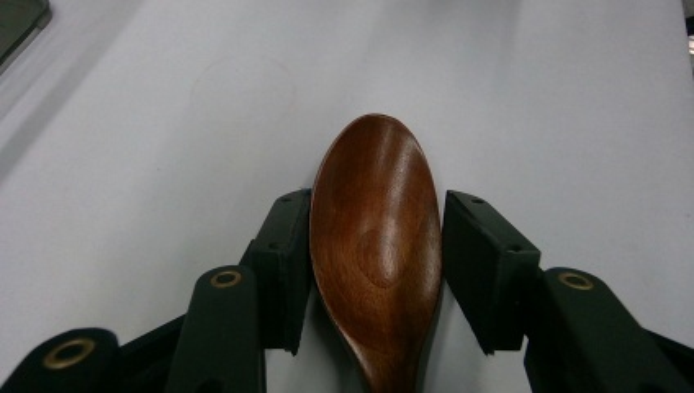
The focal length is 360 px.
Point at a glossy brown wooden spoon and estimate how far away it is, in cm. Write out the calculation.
Location: (374, 210)
Edges: (312, 256), (439, 251)
Apparent size = √((439 − 312)² + (256 − 251)²) = 127 px
Real size ≈ 3.1 cm
Depth = focal length × real size / apparent size = 360 × 3.1 / 127 = 8.8 cm
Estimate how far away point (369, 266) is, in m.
0.085
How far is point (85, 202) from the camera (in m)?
0.119
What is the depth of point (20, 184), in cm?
12.2
